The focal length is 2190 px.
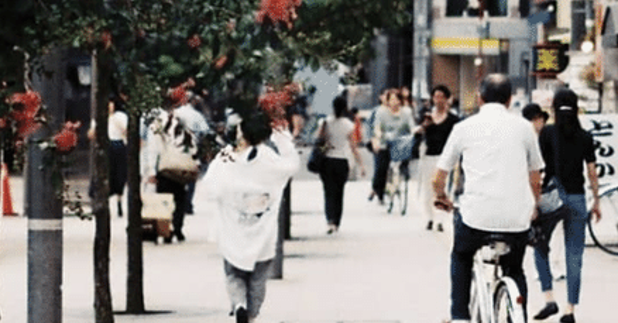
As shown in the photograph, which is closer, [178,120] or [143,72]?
[143,72]

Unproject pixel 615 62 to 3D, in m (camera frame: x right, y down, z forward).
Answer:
(4.57, -1.47, 32.47)

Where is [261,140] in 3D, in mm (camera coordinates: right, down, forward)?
(-169, -76, 7830)

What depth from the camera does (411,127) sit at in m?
33.6

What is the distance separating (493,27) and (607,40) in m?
37.5

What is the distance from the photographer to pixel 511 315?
40.2 ft

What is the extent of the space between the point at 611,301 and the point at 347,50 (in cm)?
434

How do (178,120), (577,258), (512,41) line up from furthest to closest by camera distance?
1. (512,41)
2. (577,258)
3. (178,120)

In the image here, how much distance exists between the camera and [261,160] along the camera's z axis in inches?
615

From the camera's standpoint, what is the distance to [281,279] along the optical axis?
2134 centimetres

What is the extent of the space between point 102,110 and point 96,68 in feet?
1.01

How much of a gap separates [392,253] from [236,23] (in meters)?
16.8

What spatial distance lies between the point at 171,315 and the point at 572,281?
3.19 meters

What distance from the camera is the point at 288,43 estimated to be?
1515cm

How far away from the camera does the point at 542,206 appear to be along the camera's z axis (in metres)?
17.1

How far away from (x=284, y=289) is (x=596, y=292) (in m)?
2.86

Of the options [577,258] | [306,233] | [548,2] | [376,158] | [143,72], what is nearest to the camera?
[143,72]

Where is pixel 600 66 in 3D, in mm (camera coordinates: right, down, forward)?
(4423, -1434, 33132)

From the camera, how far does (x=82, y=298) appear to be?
19194 millimetres

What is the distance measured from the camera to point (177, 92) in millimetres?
8894

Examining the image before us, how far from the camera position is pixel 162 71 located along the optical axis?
324 inches

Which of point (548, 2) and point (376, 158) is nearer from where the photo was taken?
point (376, 158)

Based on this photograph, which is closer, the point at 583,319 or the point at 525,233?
the point at 525,233
